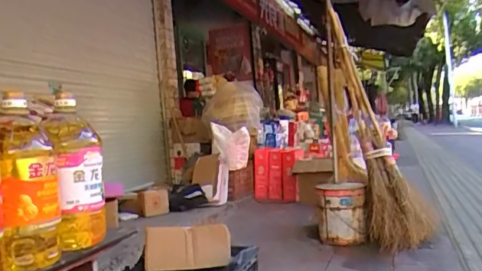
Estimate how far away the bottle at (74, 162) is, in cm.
108.0
